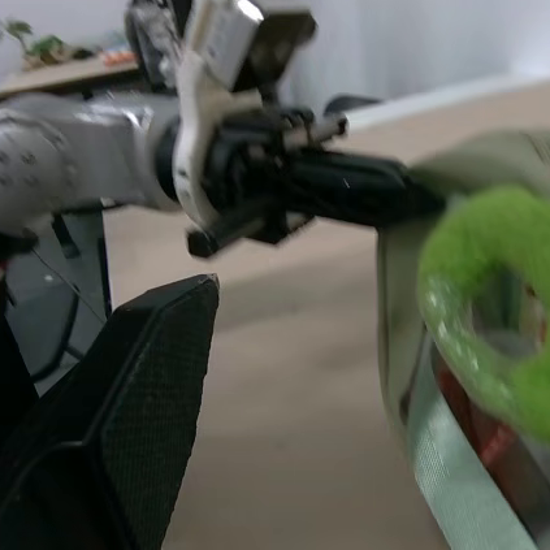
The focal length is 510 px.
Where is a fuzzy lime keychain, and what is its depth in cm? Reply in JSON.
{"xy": [544, 393], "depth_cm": 11.4}
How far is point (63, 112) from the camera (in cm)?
25.0
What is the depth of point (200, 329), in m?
0.092
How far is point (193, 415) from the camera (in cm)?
8.6
